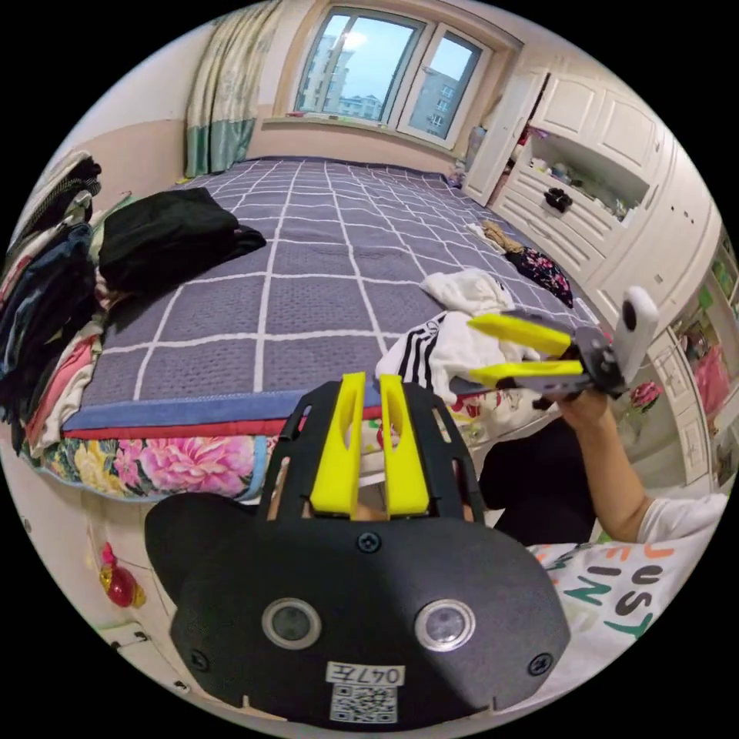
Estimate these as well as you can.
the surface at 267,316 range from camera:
0.275 metres.
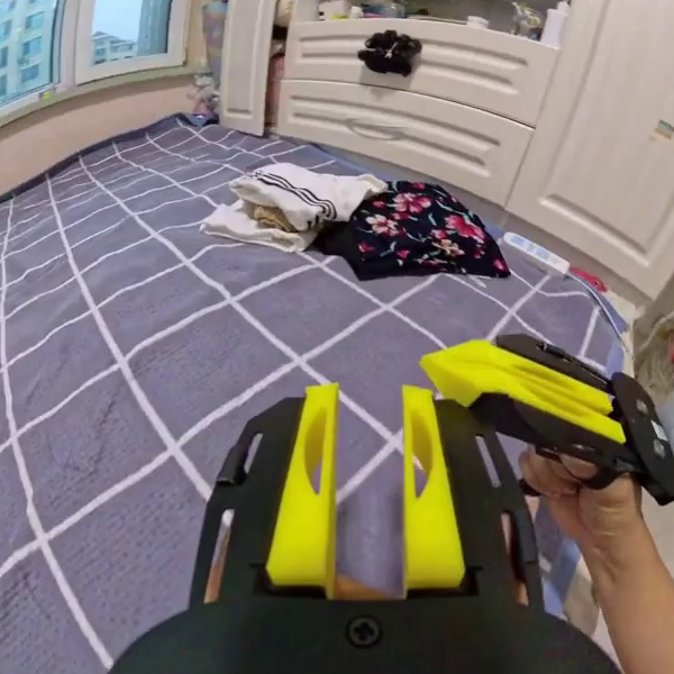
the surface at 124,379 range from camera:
0.314 metres.
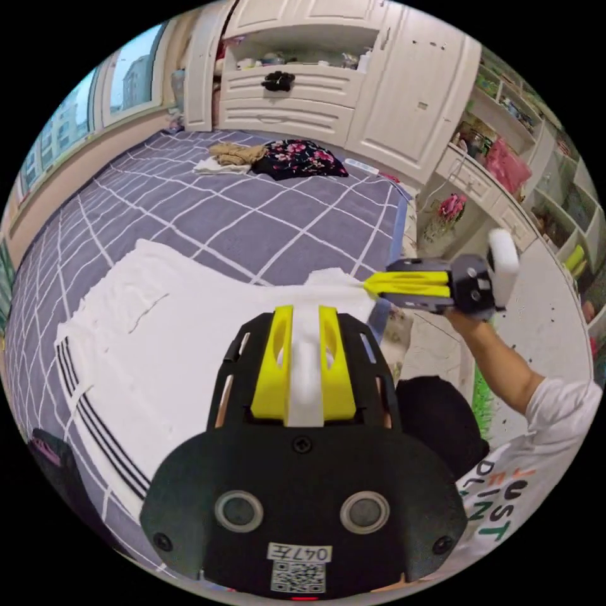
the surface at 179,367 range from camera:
0.194 metres.
